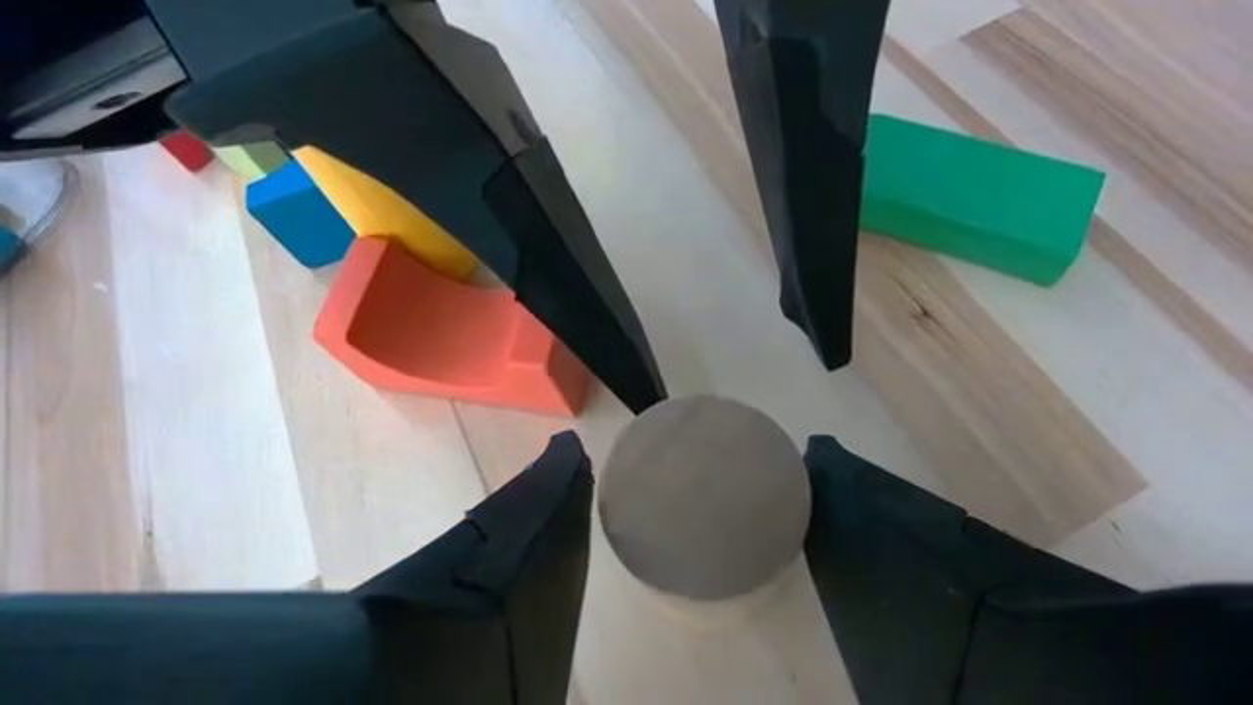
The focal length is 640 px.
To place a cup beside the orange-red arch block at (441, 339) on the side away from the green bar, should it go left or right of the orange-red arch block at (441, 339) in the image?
Left.

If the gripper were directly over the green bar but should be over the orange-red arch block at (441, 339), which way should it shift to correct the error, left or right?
Left.

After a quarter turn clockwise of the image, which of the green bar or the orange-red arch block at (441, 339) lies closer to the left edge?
The orange-red arch block.

